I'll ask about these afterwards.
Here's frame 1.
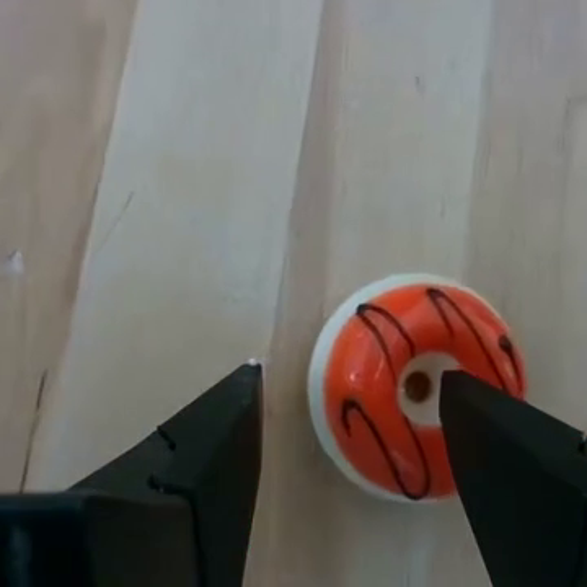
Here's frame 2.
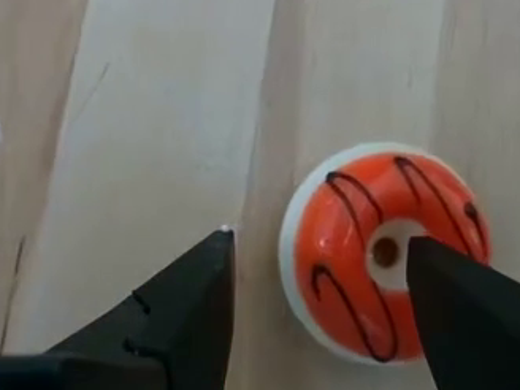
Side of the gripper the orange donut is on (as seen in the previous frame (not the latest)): right
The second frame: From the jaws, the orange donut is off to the right as seen in the photo.
